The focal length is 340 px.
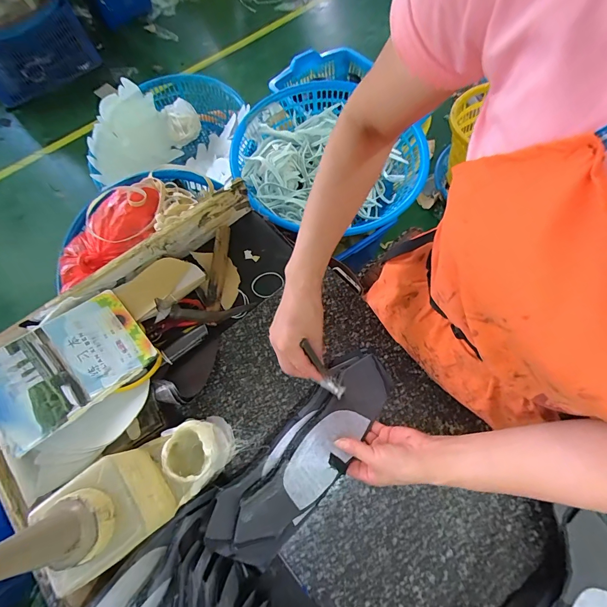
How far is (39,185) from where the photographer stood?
1.548 metres

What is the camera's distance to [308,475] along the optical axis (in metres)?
0.431

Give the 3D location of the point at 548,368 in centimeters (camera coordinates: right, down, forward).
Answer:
(15.6, 4.1, 21.5)

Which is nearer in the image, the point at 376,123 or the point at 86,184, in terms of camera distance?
the point at 376,123

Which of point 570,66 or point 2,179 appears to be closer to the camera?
point 570,66

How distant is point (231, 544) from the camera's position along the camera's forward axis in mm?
433

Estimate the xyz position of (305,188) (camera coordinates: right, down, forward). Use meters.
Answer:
(0.004, -0.318, 0.935)

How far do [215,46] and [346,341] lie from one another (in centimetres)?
190.5

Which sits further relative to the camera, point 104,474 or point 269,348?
point 269,348

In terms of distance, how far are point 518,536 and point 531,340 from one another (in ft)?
1.346

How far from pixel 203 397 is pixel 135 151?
3.193 ft

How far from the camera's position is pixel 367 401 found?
51.3 centimetres

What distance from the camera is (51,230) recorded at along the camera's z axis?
5.221 ft

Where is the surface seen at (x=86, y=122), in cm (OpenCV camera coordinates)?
(-106.8, -88.7, 165.7)

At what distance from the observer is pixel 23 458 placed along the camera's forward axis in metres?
0.434

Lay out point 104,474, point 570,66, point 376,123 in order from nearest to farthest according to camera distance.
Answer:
point 570,66
point 376,123
point 104,474

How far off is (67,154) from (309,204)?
68.79 inches

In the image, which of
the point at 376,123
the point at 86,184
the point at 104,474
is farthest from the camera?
the point at 86,184

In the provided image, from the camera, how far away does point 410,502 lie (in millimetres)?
474

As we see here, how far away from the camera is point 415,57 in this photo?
251 mm

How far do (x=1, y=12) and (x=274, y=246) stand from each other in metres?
1.803

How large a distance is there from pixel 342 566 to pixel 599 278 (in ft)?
1.533

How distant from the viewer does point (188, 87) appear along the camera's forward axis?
3.628 feet
